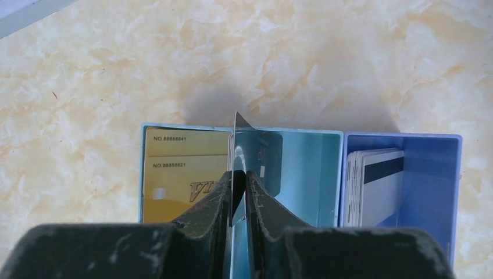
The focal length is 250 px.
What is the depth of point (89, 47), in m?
0.271
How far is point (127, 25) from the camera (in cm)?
26.4
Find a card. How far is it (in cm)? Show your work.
Pixel: (168, 142)
Endpoints: (188, 130), (188, 155)
Size in the image = 155 − 130 = 25 px
Actual size ≈ 1.9 cm
Distance = focal length × actual size / size in the image = 250 × 1.9 / 25 = 19.0 cm
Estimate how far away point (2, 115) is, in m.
0.290
